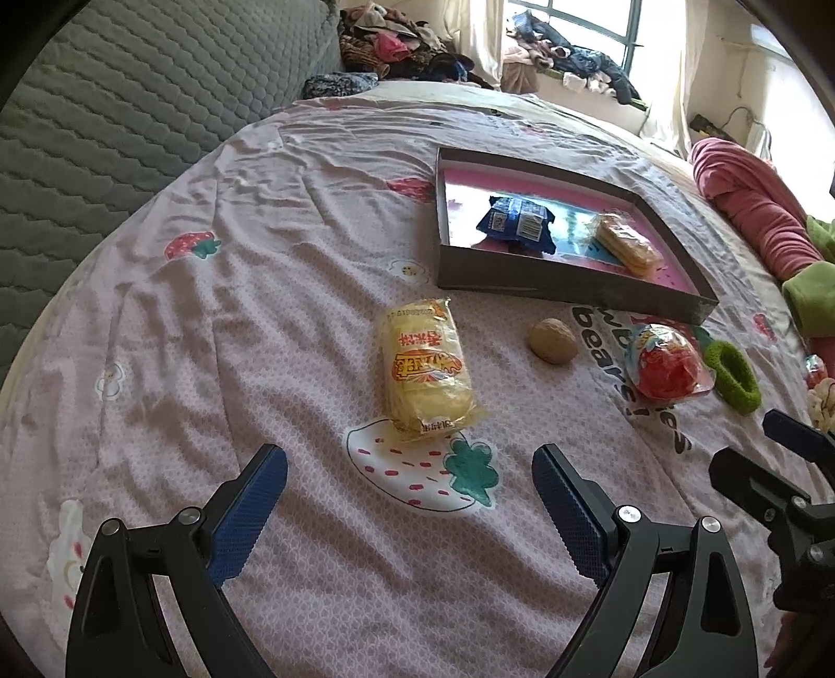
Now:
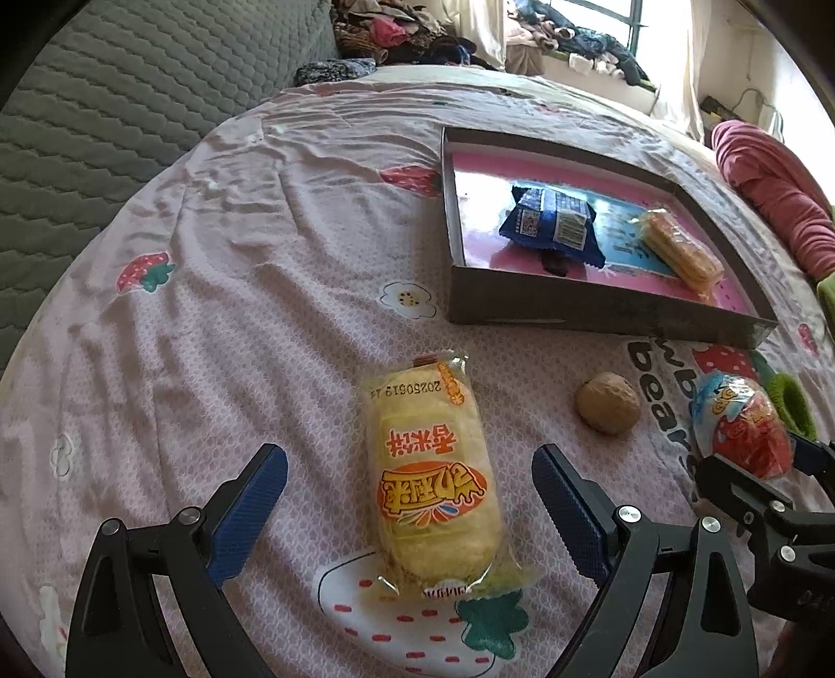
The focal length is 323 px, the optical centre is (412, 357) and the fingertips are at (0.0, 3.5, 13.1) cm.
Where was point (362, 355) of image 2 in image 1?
[377, 302]
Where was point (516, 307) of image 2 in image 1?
[485, 276]
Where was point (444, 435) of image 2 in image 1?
[434, 336]
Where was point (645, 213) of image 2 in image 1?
[598, 216]
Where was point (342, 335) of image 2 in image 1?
[364, 289]
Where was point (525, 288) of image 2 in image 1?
[493, 262]
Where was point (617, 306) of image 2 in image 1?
[565, 281]
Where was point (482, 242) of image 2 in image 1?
[465, 237]
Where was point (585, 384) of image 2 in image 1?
[534, 327]
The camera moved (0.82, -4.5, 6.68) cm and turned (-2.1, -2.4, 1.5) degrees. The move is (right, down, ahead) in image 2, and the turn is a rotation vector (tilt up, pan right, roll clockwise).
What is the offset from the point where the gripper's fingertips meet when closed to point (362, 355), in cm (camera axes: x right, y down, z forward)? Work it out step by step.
Match in image 1: (377, 302)
Lens distortion: small
Corrected for the turn = (377, 302) rotated by (2.1, 2.4, -1.5) degrees = (389, 291)
Disparity in y = 291 - 355 = -64 px
Pixels from centre = 291 - 357 = -66 px
Depth = (focal length * move down - pixels from centre * move ahead) / disparity = (323 * (-4.5) - (-66) * 6.68) / (-64) = (-1453.5 - (-440.88)) / (-64) = -1012.62 / (-64) = 15.8 cm
Right of the camera = (x - centre x) * depth / focal length = (362 - 412) * 15.8 / 323 = -2.4 cm
Down from the camera = (y - centre y) * depth / focal length = (355 - 357) * 15.8 / 323 = -0.1 cm
Offset = (right, down, depth) - fingertips = (-2.4, -0.1, 15.8) - (0.0, 3.5, 13.1) = (-2.4, -3.6, 2.7) cm
Is that point where the fingertips would close? no
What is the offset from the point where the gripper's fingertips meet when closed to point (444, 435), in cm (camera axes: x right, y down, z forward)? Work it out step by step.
Match in image 1: (434, 336)
Lens distortion: small
Corrected for the turn = (434, 336) rotated by (2.1, 2.4, -1.5) degrees = (447, 323)
Disparity in y = 323 - 435 = -112 px
Pixels from centre = 323 - 357 = -34 px
Depth = (focal length * move down - pixels from centre * move ahead) / disparity = (323 * (-4.5) - (-34) * 6.68) / (-112) = (-1453.5 - (-227.12)) / (-112) = -1226.38 / (-112) = 10.9 cm
Right of the camera = (x - centre x) * depth / focal length = (444 - 412) * 10.9 / 323 = 1.1 cm
Down from the camera = (y - centre y) * depth / focal length = (435 - 357) * 10.9 / 323 = 2.6 cm
Offset = (right, down, depth) - fingertips = (1.1, 2.6, 10.9) - (0.0, 3.5, 13.1) = (1.1, -0.9, -2.2) cm
Is that point where the fingertips would close? maybe
